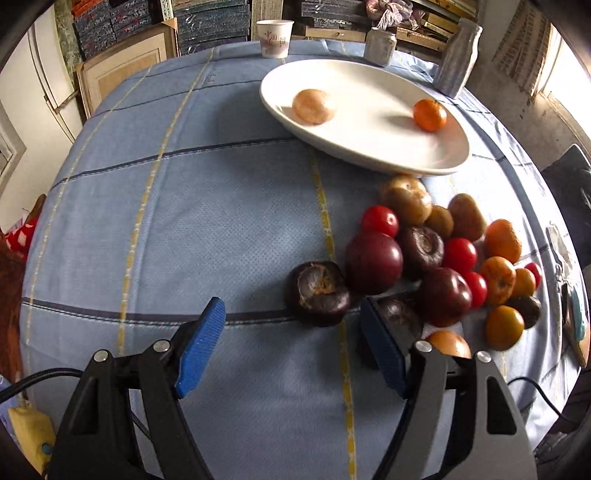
Point to a dark mangosteen, then give the depth in m.
318,294, 0.12 m
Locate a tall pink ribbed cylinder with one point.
Not in frame.
Do you have the white plate in sight?
Yes.
Check whether the camera can see a mandarin.
Yes.
Point to a tan round fruit, then give the depth in m.
314,106, 0.19 m
